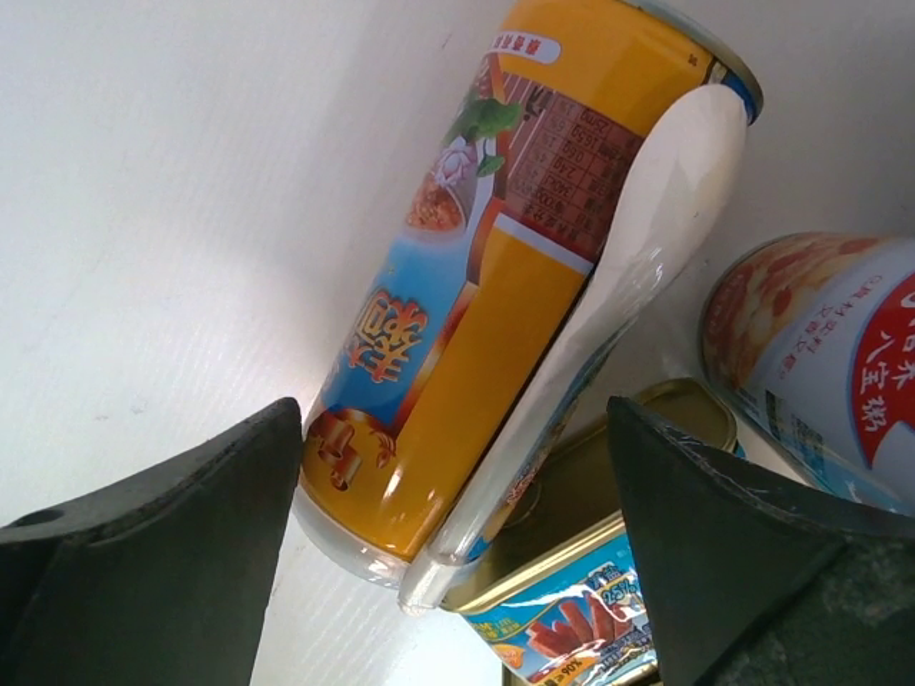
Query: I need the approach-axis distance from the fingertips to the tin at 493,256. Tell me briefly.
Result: Approx. 0.8 cm.
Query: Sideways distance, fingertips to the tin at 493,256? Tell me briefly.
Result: Maybe 0.9 cm right.
